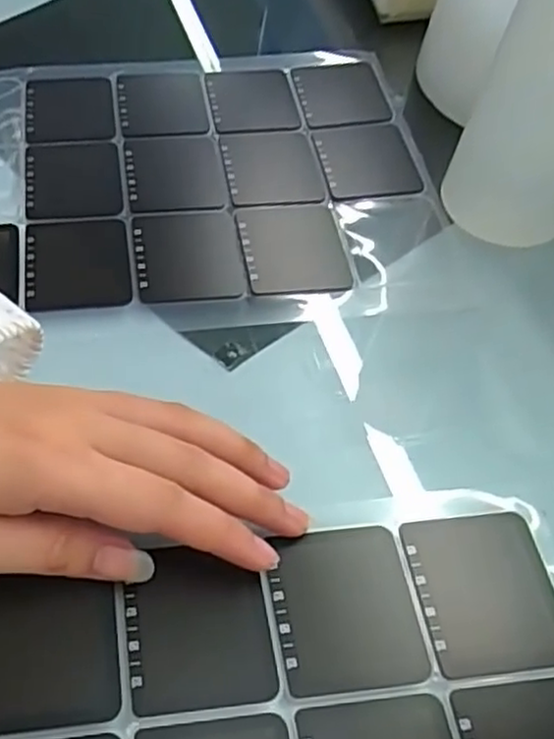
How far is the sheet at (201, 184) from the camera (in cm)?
37.4
